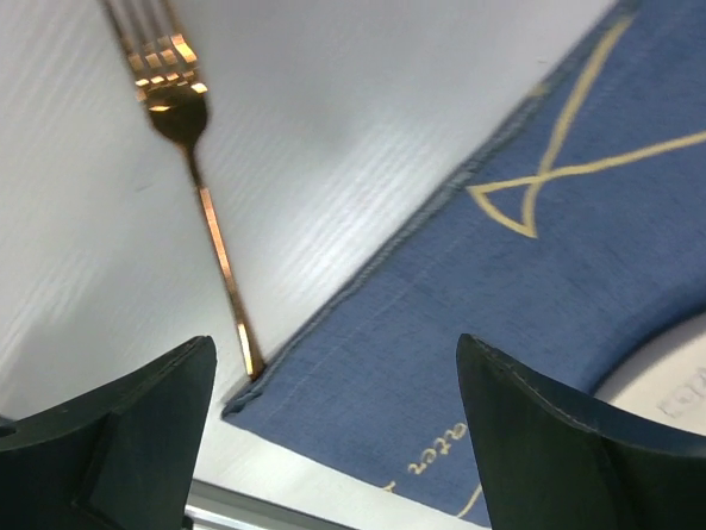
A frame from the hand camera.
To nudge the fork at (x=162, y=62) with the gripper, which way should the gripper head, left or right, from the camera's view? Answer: left
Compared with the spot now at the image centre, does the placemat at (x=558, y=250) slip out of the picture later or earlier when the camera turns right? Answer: later
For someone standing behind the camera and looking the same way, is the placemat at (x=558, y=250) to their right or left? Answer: right
